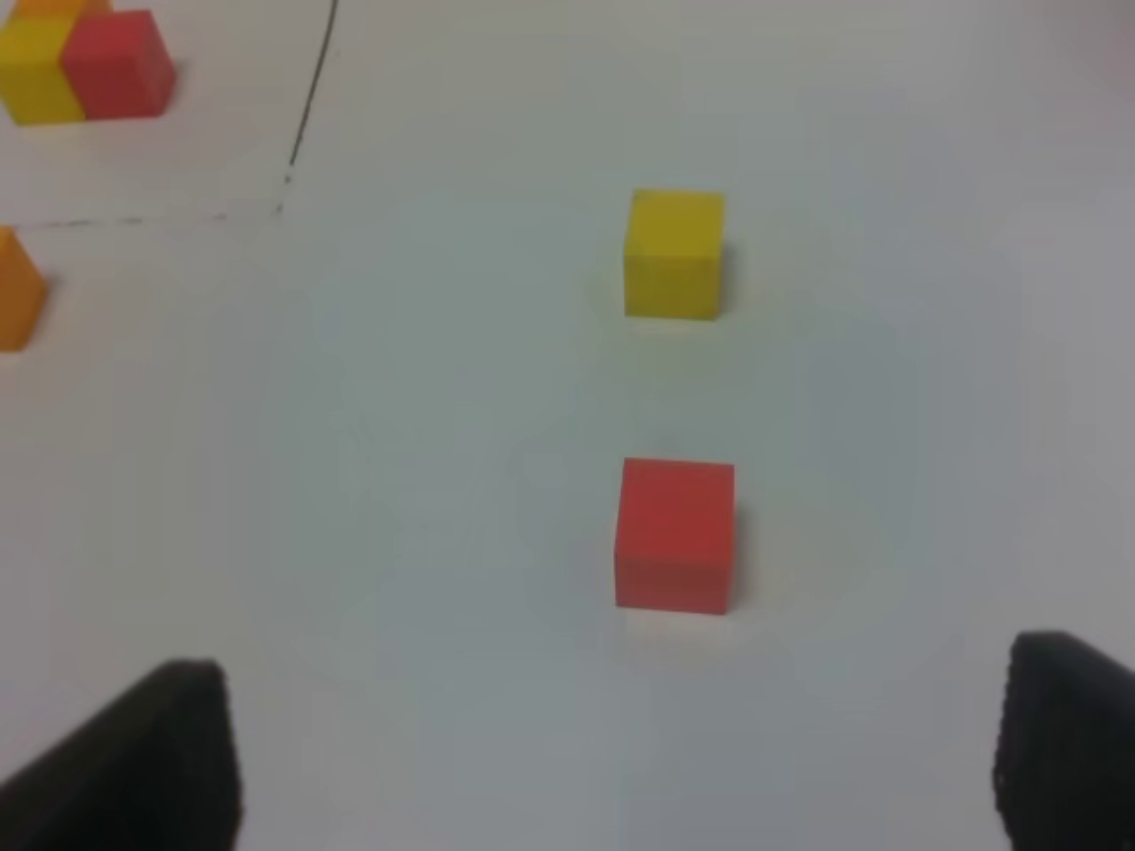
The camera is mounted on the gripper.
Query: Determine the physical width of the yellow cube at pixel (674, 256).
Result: 4.1 centimetres
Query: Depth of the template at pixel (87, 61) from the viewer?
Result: 56.3 centimetres
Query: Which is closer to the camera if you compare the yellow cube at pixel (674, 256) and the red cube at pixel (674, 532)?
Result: The red cube
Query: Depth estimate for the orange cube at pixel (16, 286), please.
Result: 48.6 centimetres
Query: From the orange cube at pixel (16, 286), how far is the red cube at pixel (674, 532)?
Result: 32.1 centimetres
